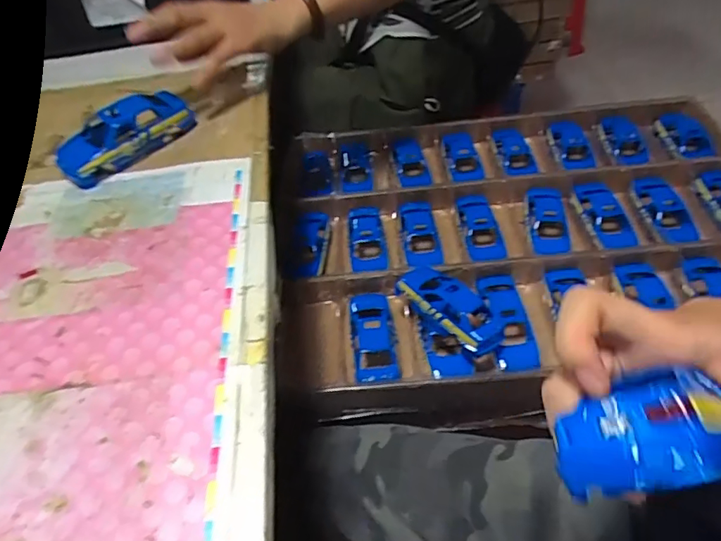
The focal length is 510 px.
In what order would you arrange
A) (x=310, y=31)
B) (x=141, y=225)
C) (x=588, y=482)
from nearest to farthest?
(x=588, y=482), (x=141, y=225), (x=310, y=31)

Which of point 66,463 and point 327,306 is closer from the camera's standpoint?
point 66,463

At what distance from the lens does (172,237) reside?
16.07 inches

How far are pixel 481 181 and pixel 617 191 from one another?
201 mm

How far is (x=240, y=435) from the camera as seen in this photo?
30.1 cm

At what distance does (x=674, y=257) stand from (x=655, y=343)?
48.5cm

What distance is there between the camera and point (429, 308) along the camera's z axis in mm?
550

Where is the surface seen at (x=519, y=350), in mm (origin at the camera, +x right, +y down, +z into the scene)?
(174, 87, 561)

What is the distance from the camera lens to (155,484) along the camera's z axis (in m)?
0.284

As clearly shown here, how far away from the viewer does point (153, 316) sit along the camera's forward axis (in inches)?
14.18

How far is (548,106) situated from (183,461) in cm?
155.6

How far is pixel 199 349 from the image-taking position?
0.339m

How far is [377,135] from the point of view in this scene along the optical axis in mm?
809

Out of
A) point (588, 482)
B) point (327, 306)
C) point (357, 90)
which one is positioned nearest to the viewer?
point (588, 482)

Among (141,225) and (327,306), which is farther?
(327,306)

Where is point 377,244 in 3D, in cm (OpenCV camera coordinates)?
(2.2, -3.5, 68.4)

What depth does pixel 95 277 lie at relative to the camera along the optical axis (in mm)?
388

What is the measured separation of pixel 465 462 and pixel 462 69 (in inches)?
28.79

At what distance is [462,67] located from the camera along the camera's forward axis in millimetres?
933

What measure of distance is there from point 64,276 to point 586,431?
1.235 feet

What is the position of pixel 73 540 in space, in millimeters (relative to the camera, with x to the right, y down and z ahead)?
(-150, 141, 268)

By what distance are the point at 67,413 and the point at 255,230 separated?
180 mm

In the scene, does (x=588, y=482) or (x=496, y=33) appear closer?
(x=588, y=482)
